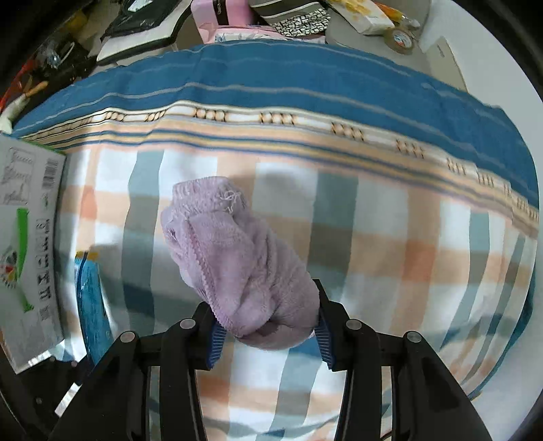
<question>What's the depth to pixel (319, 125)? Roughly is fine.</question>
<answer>About 14 cm.</answer>
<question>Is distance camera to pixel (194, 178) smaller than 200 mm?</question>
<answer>Yes.</answer>
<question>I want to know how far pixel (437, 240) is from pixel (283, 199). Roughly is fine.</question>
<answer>About 13 cm.</answer>
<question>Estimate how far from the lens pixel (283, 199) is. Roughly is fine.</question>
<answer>About 14 cm.</answer>
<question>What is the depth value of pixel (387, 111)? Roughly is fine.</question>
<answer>About 14 cm.</answer>
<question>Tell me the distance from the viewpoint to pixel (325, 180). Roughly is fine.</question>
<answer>About 14 cm.</answer>
